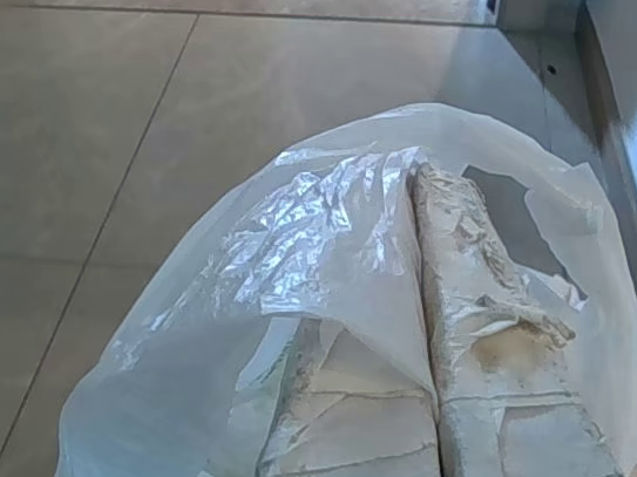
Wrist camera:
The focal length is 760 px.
- estimated depth of the point at (474, 89): 1.22 m
- the point at (25, 270) / the point at (474, 89) distance: 0.72 m
- lens-to-point at (597, 8) distance: 1.20 m
- distant one of the point at (446, 20), the point at (25, 270): the point at (446, 20)
- the point at (189, 21) z-depth: 1.38 m
- the point at (587, 120) depth (from camera): 1.16 m
